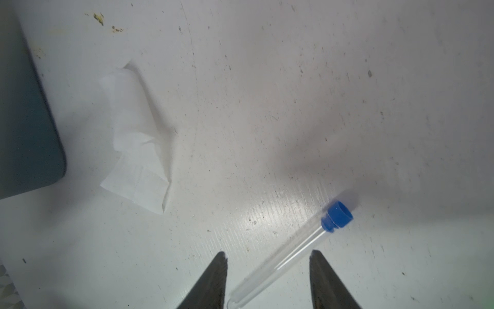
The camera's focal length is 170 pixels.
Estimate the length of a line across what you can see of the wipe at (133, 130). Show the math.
Real size ~ 13.3 cm
Opposite edges: (133, 72), (134, 203)
Size in the image = sqrt((134 - 133)**2 + (203 - 72)**2) = 131 px
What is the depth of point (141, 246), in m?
0.214
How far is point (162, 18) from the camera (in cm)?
14.9
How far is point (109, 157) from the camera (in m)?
0.203
